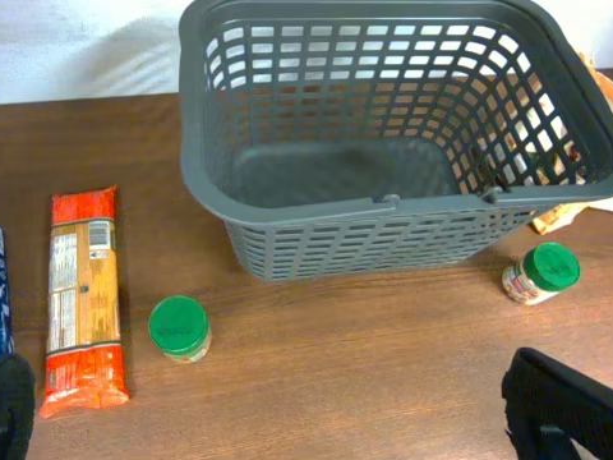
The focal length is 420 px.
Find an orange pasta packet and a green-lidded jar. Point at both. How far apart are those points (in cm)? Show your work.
Orange pasta packet: pixel (87, 331), depth ≈ 51.6 cm
Green-lidded jar: pixel (179, 321), depth ≈ 47.9 cm
Gap across the image ≈ 12.8 cm
Depth gap = 51.6 - 47.9 = 3.7 cm
Straight-line distance = √(gap across the image² + depth gap²) = √(12.8² + 3.7²) = 13.3 cm
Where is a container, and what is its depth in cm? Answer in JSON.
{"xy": [400, 123], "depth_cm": 66.5}
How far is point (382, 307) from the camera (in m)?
0.60
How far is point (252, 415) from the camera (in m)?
0.52
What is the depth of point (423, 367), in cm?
56.3
